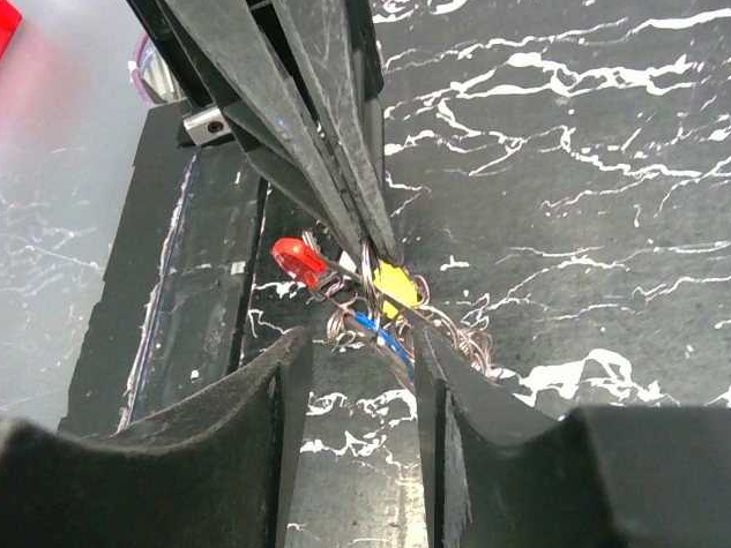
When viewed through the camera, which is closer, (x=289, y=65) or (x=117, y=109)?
(x=289, y=65)

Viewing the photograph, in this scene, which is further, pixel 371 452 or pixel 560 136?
pixel 560 136

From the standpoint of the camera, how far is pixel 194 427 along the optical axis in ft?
0.248

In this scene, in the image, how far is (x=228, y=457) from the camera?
0.070m

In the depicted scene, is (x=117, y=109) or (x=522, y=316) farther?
(x=117, y=109)

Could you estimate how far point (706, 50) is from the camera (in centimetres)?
29.5

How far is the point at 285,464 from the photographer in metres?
0.110

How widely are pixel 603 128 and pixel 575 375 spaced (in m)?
0.153

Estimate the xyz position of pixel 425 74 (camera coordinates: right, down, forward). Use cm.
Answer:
(4.4, -14.4, 36.1)

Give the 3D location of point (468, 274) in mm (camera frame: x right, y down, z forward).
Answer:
(58, 0, 282)

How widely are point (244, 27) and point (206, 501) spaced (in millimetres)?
116

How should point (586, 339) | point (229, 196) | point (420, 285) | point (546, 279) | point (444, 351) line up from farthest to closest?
1. point (229, 196)
2. point (420, 285)
3. point (546, 279)
4. point (586, 339)
5. point (444, 351)

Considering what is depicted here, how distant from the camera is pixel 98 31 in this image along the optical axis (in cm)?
54.6

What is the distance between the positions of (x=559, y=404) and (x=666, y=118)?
18.1cm

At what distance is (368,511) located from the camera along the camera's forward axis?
0.244m

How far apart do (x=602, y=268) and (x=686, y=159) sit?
0.081 meters

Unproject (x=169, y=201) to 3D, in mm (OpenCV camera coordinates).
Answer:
(-150, -56, 389)

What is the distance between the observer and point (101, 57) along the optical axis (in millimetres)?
521

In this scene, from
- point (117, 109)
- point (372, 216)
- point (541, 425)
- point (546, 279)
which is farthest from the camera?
point (117, 109)

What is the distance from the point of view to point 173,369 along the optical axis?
1.057 feet

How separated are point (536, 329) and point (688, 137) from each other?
0.143 m

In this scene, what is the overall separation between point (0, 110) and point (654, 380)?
64.6 centimetres

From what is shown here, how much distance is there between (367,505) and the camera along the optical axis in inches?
9.66
